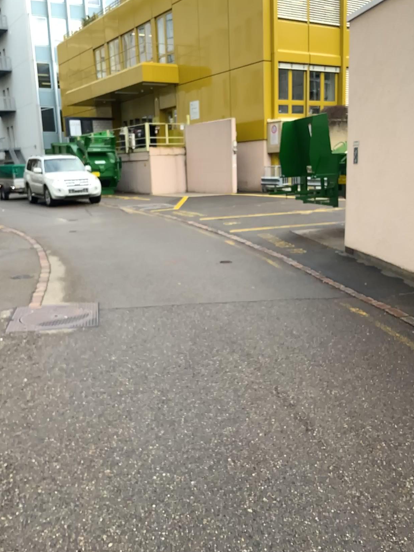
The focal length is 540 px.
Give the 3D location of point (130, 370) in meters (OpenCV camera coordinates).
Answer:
(-0.56, 0.69, 3.95)

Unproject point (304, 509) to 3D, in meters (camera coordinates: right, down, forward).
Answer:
(0.44, 1.05, 2.44)

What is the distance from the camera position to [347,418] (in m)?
3.25

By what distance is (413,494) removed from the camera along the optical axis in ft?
8.36

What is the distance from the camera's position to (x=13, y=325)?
485 cm

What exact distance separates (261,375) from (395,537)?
170 cm

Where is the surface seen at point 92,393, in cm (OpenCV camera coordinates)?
(-76, 78, 359)

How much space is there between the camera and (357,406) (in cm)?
341

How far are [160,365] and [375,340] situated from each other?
5.95 feet

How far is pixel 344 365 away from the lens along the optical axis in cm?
404

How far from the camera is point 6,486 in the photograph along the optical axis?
2.61 meters

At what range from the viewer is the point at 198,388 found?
3.66 m

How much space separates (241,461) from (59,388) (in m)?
1.47

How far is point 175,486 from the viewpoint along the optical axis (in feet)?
8.52

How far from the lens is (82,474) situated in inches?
106

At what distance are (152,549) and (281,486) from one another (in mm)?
710
